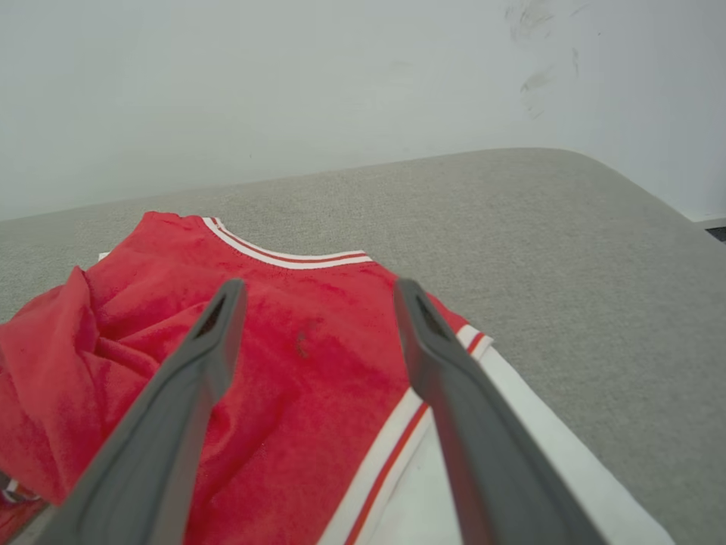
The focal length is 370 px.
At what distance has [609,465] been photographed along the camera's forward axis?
173 mm

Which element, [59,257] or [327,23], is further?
[327,23]

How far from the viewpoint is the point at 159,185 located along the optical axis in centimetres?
55.7

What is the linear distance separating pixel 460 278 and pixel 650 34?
0.549m

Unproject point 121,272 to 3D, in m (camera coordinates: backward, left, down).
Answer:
(-0.228, 0.163, 0.000)

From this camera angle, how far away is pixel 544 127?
60.3 cm

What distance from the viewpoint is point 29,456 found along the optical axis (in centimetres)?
12.7

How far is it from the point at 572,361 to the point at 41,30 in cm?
66.9

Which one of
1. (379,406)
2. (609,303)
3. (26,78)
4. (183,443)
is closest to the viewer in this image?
(183,443)

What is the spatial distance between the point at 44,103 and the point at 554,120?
76.0cm

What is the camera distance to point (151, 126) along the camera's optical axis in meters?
0.504

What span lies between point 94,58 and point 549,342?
608mm

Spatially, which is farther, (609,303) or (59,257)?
(59,257)

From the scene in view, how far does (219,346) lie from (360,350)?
121mm

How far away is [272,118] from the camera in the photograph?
1.731 ft

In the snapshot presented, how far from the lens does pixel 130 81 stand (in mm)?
463

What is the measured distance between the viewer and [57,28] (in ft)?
1.345

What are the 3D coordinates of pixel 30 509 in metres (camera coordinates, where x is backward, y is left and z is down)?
(-0.148, 0.155, 0.112)

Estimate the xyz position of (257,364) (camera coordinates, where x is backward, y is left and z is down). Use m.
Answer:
(-0.181, 0.053, 0.046)

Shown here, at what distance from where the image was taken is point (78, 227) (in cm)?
34.8

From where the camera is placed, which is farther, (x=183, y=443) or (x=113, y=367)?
(x=113, y=367)

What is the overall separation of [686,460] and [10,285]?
0.459 m

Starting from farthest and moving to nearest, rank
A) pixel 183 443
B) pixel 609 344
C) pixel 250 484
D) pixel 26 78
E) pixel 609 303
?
1. pixel 26 78
2. pixel 609 303
3. pixel 609 344
4. pixel 250 484
5. pixel 183 443
